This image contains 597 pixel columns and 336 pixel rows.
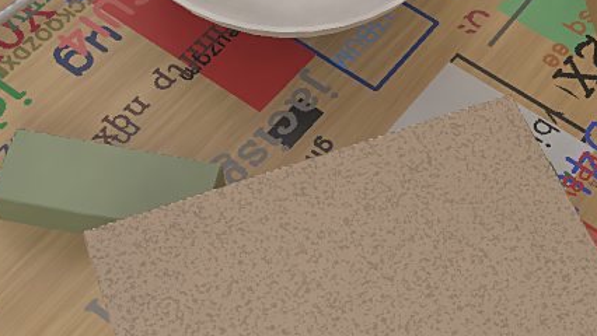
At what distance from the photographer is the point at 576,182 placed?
0.547 meters

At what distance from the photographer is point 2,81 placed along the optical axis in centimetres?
58.6

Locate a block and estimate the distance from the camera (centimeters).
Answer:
[90, 181], 52.7 centimeters

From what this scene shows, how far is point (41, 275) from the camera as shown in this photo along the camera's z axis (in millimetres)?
529

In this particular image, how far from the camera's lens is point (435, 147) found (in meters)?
0.446

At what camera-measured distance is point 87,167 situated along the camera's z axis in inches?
20.92

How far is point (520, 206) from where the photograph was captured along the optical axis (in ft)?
1.413

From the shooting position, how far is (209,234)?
428 millimetres

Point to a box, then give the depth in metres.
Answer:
(387, 331), 0.405 metres
